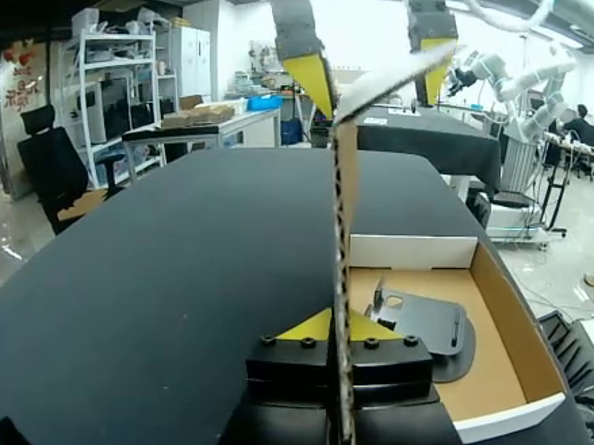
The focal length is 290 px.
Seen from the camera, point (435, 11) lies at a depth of 9.7 centimetres.
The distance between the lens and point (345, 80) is 418.1 centimetres.
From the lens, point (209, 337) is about 22.8 centimetres away.
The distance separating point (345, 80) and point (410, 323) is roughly 468.4 centimetres.
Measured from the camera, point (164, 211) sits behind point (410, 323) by 24.7 centimetres.
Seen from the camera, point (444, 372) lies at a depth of 17.3 centimetres.
